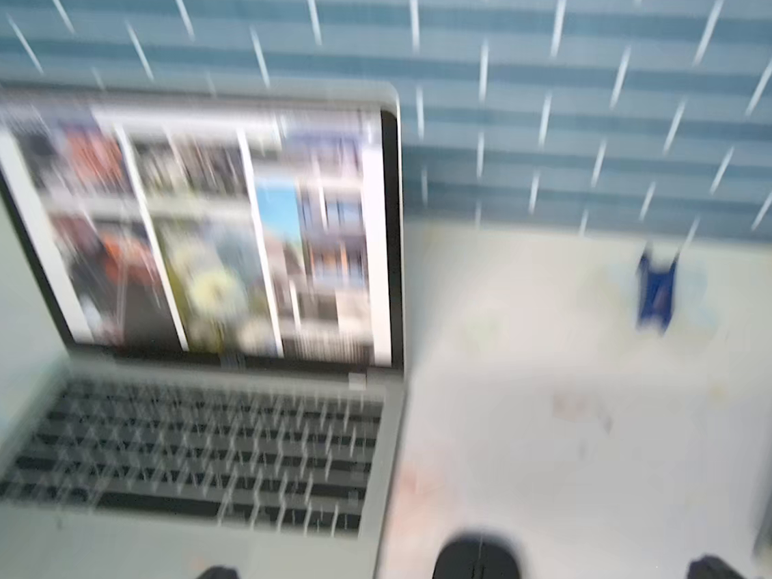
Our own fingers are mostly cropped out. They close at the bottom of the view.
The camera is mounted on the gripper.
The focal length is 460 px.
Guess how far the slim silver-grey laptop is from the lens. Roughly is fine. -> About 365 mm
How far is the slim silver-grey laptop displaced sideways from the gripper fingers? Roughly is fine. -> Left: 200 mm
